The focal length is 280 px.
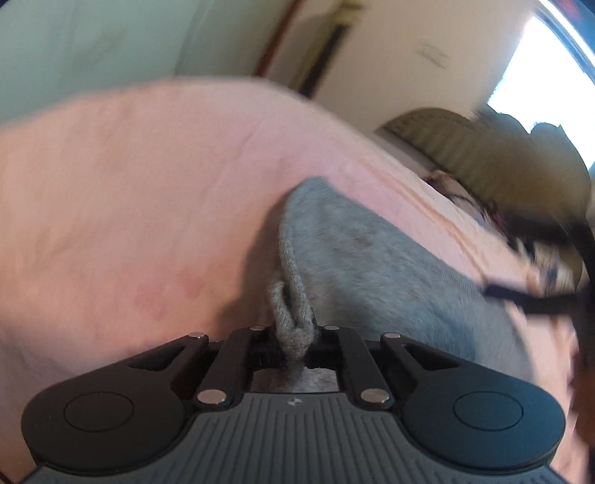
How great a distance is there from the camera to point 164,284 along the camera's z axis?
163 millimetres

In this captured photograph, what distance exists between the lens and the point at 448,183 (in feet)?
3.936

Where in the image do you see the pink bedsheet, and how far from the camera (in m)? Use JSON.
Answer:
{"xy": [130, 178], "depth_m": 0.206}

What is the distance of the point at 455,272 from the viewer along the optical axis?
0.343 meters

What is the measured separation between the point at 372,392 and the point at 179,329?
0.123 meters

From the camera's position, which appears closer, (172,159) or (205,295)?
(205,295)

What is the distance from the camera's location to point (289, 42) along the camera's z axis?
1.228 meters

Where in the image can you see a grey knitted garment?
(372, 256)

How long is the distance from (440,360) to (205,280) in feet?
0.492

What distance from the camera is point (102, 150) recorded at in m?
0.209

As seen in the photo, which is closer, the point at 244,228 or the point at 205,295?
the point at 205,295

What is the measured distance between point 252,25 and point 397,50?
2.437 ft

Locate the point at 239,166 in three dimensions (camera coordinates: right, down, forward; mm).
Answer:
(-58, -88, 294)

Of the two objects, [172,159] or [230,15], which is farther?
[230,15]

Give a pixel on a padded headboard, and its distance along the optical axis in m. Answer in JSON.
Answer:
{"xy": [483, 148], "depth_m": 1.206}

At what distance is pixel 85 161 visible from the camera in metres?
0.191

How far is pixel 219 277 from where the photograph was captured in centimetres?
18.7

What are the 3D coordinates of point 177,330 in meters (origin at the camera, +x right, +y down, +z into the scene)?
(-0.066, 0.048, 0.147)

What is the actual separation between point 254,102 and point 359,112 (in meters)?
1.083

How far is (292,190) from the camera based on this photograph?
0.311 meters
